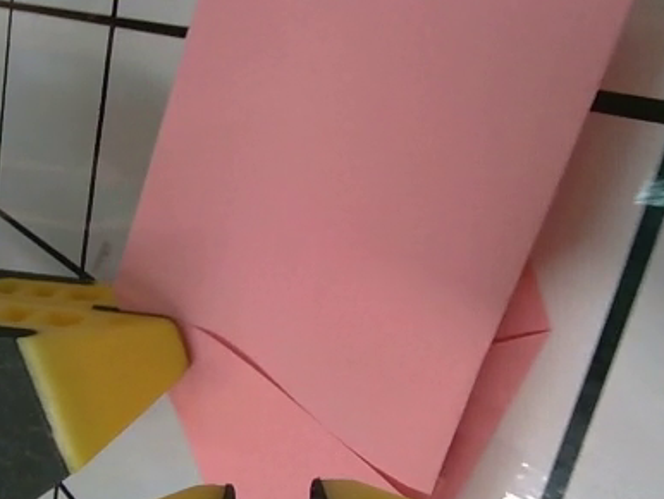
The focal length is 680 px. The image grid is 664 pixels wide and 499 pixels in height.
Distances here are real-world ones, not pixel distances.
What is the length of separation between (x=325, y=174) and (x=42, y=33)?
20.6cm

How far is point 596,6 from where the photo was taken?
120 mm

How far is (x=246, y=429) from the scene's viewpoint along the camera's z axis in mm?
166

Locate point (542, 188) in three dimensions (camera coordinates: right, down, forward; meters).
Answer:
(0.038, -0.011, 0.127)

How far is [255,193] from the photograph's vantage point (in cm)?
15.6

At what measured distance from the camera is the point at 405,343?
0.143 m

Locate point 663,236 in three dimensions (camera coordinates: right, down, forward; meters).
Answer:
(0.057, -0.002, 0.125)

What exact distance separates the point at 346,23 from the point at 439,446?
3.51 inches

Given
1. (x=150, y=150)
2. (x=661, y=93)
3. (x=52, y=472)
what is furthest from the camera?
(x=150, y=150)

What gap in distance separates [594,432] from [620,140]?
55 millimetres

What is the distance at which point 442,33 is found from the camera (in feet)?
0.440

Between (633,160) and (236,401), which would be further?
(236,401)

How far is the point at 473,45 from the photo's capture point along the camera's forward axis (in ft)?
0.431

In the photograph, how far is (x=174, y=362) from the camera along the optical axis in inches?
6.60

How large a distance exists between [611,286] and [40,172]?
25.0 cm

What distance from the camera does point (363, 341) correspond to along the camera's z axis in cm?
14.7

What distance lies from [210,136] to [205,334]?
4.8 cm

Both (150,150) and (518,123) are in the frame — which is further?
(150,150)

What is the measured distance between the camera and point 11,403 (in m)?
0.148

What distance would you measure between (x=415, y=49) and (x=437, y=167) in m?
0.024

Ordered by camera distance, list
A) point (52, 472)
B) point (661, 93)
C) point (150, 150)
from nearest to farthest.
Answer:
point (661, 93) → point (52, 472) → point (150, 150)

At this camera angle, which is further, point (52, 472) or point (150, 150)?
point (150, 150)

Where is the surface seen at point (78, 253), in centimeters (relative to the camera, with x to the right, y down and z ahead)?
(-10.6, 0.2, 27.4)
